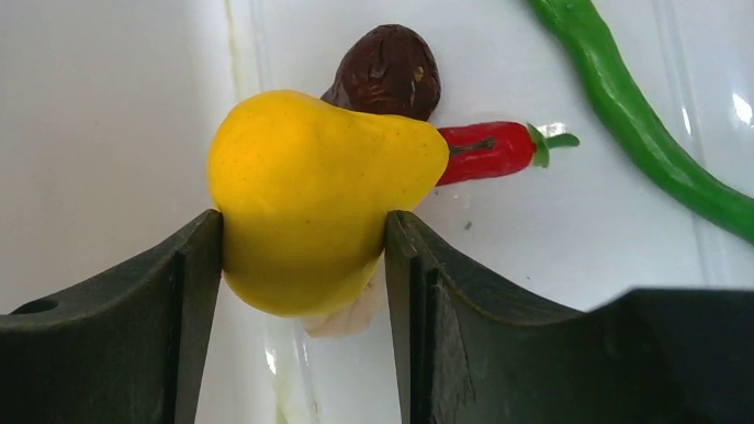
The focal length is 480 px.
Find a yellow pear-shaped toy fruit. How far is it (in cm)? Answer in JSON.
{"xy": [316, 165], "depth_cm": 12.9}
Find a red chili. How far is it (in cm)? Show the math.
Location: (494, 148)
Edges: (503, 122), (509, 174)
Size in the image = √((509 - 503)² + (174 - 122)²) = 52 px
Real size ≈ 2.3 cm
Depth = focal length · real size / size in the image = 480 · 2.3 / 52 = 21.2 cm
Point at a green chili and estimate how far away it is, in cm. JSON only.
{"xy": [588, 36], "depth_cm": 20.3}
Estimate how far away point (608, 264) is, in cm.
21.7
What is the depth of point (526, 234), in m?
0.226
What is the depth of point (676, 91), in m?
0.209
